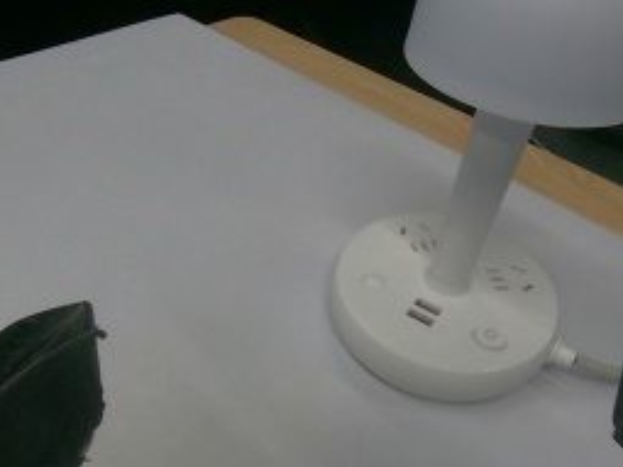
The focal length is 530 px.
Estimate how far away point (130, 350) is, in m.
0.270
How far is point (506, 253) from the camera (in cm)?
29.4
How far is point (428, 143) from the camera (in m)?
0.424
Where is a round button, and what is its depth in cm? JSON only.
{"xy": [487, 336], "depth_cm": 25.0}
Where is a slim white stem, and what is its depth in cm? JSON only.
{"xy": [499, 138], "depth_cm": 20.7}
